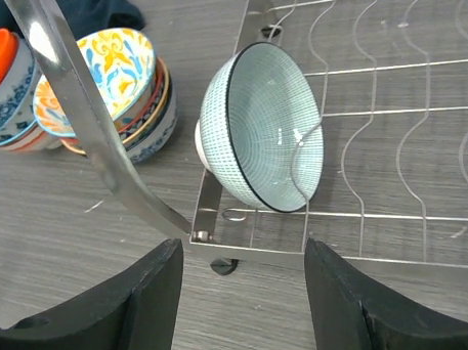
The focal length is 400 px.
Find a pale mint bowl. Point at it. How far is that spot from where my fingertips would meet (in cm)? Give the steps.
Where the fingertips would meet: pixel (242, 249), depth ~ 14.9 cm
Pale mint bowl: pixel (259, 108), depth ~ 30.6 cm
Ahead = object depth - fingertip depth = 30.6 - 14.9 = 15.7 cm
Right of the fingertips ~ 1.1 cm
Down from the fingertips ~ -8.8 cm
Distance = sqrt(ahead**2 + right**2 + down**2) = sqrt(15.7**2 + 1.1**2 + (-8.8)**2) = 18.0 cm
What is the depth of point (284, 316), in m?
0.303
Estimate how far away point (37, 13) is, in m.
0.170
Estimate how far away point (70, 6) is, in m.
0.531
